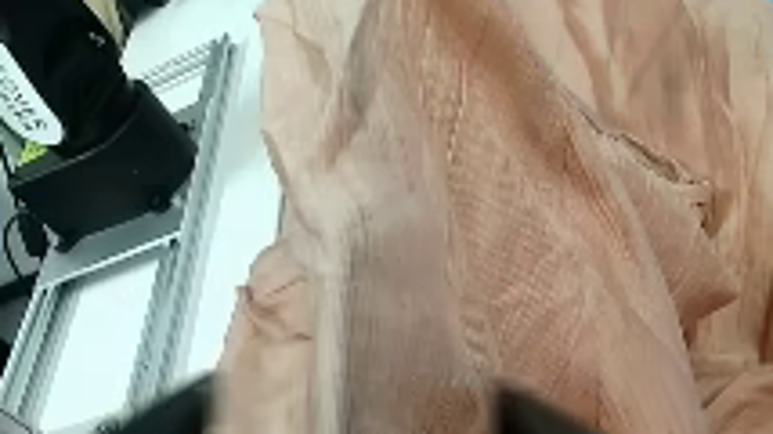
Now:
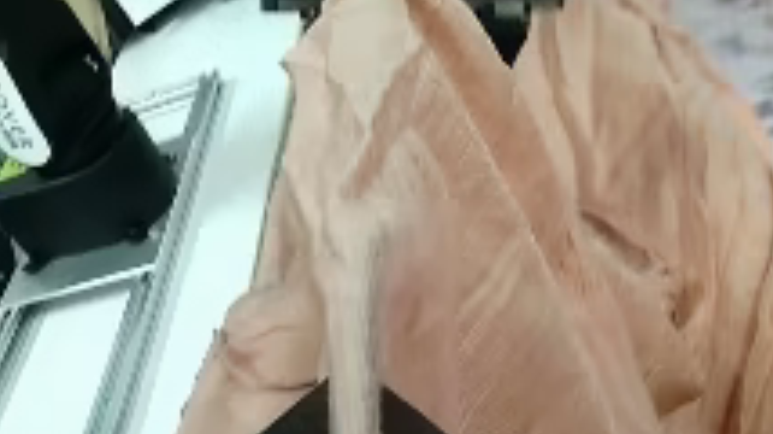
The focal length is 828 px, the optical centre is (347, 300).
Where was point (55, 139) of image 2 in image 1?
[67, 117]
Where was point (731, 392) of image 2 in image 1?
[770, 295]
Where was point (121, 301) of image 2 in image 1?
[150, 271]
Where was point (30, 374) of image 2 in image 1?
[70, 350]
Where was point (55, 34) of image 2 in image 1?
[59, 9]
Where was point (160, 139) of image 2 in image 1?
[176, 108]
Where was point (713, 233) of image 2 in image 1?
[740, 137]
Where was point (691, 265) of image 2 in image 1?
[719, 173]
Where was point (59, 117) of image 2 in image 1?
[72, 93]
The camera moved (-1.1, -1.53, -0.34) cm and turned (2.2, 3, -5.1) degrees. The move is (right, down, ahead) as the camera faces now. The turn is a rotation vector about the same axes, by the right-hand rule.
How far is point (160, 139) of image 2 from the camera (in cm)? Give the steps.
Match in image 1: (176, 108)
Lens distortion: small
With the camera's turn undone = (176, 108) rotated by (-2.2, -3, 5.1) degrees = (148, 123)
Parallax in y = 123 - 139 = -16 px
Pixels from centre = 123 - 300 = -177 px
Depth = (focal length * move down - pixels from centre * move ahead) / parallax = (828 * (-1.53) - (-177) * (-0.34)) / (-16) = (-1266.84 - 60.18) / (-16) = -1327.02 / (-16) = 82.9 cm
